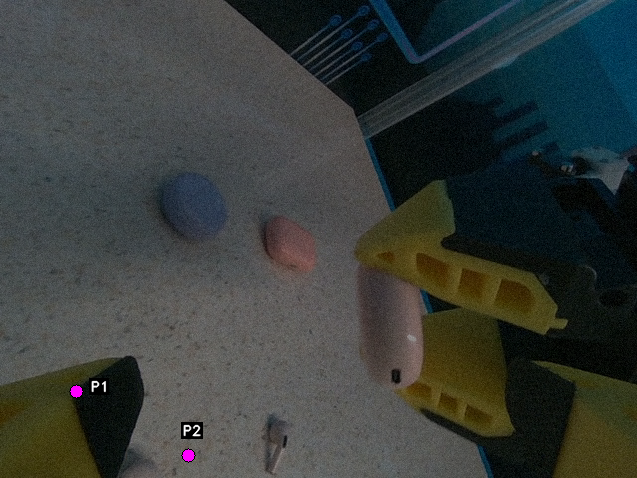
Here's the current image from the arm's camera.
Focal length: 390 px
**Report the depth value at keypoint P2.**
20.9 cm

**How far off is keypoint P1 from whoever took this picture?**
7.4 cm

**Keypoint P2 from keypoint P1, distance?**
16.2 cm

